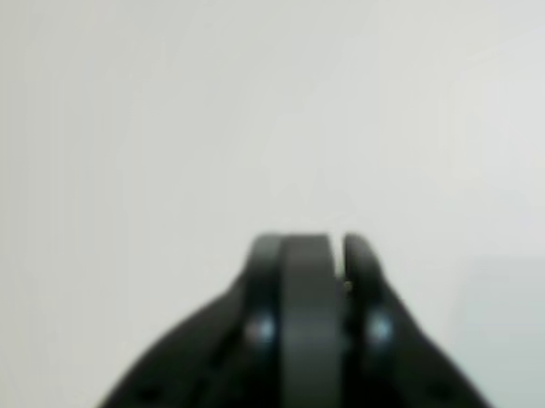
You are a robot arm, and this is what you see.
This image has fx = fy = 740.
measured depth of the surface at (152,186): 205mm
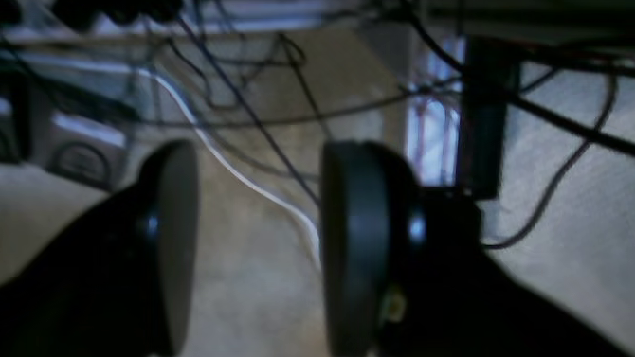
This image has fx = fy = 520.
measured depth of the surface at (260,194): 688mm
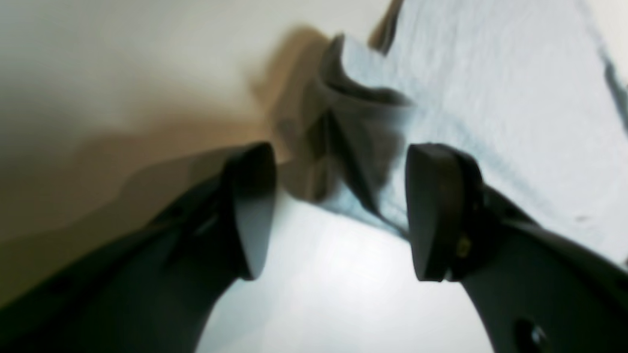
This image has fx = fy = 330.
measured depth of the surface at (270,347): 118mm
